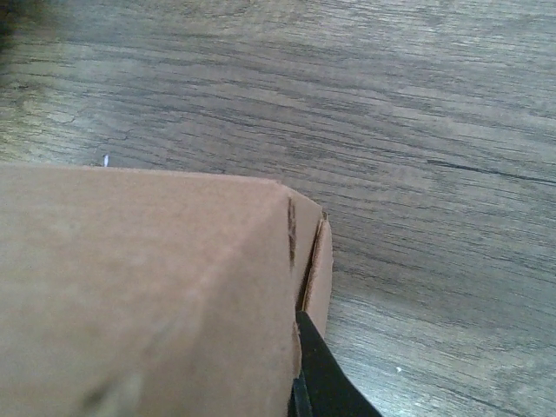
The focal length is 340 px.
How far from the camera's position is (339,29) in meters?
0.188

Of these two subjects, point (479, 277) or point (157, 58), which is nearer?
point (479, 277)

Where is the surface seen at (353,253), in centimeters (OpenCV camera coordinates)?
(3.9, 2.3, 17.1)

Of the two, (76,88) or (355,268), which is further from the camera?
(76,88)

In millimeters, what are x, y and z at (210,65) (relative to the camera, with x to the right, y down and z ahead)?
(-40, -87, 205)

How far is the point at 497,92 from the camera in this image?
6.49 inches

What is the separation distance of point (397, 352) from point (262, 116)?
0.141 meters

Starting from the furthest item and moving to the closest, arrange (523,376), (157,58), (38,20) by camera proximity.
(38,20)
(157,58)
(523,376)

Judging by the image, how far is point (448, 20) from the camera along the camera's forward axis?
0.574 feet

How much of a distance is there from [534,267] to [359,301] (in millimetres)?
80

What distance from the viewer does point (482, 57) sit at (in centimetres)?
16.9

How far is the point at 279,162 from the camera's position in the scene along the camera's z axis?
0.613 ft

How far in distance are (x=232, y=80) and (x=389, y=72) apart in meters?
0.089

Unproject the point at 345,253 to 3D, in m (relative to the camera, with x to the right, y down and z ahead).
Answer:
(0.035, 0.023, 0.172)

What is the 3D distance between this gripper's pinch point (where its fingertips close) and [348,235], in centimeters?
8.8

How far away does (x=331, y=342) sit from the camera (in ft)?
0.553

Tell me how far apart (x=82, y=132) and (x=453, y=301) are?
9.43 inches

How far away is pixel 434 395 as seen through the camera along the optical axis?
15.5cm

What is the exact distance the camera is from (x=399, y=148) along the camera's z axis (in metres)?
0.173

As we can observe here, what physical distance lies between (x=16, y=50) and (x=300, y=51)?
210mm

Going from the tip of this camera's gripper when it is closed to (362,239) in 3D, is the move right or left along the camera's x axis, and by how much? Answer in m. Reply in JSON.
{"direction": "right", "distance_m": 0.042}

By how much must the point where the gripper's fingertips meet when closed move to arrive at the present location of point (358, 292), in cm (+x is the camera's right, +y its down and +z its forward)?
(3.9, 0.7, 7.3)

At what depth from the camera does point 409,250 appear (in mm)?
165

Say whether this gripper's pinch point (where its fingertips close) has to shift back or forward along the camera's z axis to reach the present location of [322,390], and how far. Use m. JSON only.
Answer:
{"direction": "back", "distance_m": 0.040}

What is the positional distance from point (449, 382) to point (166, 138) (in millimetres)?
198

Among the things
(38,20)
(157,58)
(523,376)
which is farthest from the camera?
(38,20)

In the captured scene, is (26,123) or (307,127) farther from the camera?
(26,123)
